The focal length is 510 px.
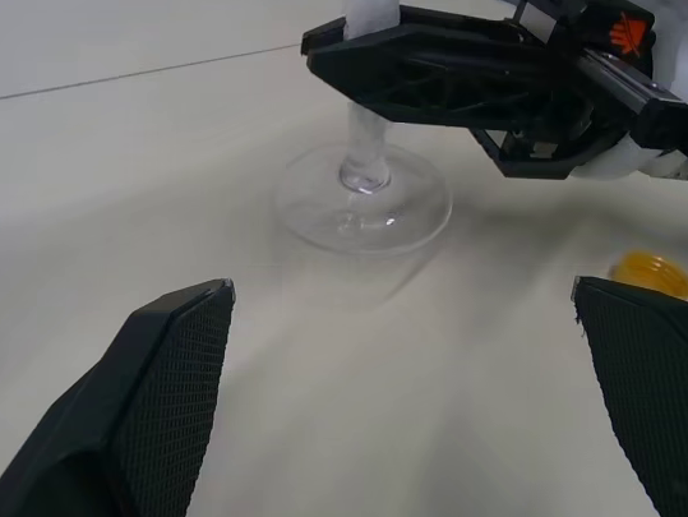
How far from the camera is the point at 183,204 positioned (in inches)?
9.53

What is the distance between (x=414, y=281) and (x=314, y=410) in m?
0.081

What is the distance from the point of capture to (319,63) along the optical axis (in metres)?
0.149

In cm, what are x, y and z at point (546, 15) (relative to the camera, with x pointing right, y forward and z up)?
(6.4, 15.3, 7.6)

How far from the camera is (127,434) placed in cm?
6.1

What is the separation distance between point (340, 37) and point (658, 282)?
19.6 cm

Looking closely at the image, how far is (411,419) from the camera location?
17.2cm

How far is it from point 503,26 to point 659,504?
0.484ft

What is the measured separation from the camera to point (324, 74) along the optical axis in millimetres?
151

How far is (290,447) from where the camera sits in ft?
0.519

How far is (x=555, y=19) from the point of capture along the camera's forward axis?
15.0cm

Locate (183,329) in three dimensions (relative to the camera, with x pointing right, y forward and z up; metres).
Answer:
(-0.024, 0.078, -0.011)

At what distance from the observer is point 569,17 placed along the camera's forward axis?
14.5 cm

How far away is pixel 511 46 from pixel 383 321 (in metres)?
0.112

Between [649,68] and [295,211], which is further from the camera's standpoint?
[295,211]

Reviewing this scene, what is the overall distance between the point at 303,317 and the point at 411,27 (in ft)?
0.369

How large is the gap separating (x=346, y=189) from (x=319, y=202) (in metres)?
0.019

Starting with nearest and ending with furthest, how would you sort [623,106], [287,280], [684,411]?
[684,411], [623,106], [287,280]

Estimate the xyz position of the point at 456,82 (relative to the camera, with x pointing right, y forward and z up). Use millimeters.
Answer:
(35, 153, 54)

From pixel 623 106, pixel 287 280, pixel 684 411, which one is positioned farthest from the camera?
pixel 287 280

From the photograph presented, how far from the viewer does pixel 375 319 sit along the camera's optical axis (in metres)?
0.206

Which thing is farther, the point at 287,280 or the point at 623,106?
the point at 287,280
